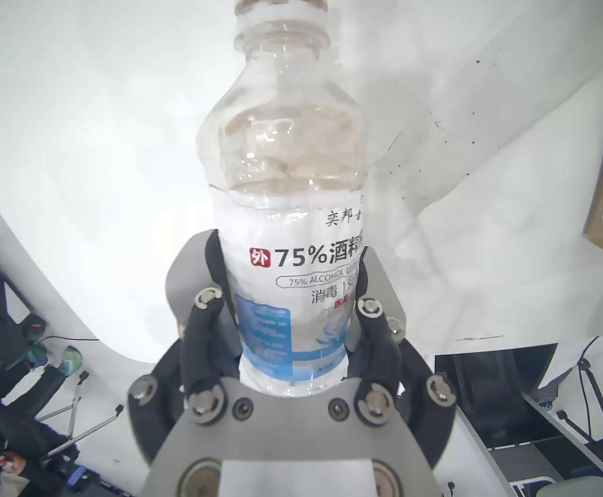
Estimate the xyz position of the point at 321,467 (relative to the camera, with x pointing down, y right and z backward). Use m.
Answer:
(0.050, 0.007, -0.049)

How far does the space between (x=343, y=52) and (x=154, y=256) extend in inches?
6.55

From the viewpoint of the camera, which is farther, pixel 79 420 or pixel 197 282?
pixel 79 420

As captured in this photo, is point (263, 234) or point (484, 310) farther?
point (484, 310)

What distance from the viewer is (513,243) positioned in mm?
128

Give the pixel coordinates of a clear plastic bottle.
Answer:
(287, 187)

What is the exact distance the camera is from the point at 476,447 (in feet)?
1.646

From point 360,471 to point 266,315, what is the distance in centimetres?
5.7

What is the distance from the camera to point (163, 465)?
0.161 feet

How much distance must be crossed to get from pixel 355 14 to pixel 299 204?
0.087 m

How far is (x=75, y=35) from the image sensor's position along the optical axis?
0.315ft

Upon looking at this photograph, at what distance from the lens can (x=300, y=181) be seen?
0.073 meters

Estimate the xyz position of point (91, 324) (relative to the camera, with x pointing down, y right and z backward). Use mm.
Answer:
(75, -202, -214)

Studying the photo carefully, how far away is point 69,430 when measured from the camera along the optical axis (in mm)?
1405

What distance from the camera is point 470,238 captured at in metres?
0.129

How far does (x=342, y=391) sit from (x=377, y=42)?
133mm

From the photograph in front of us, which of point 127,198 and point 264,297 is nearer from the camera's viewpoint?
point 264,297

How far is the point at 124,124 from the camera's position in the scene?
11.7 centimetres
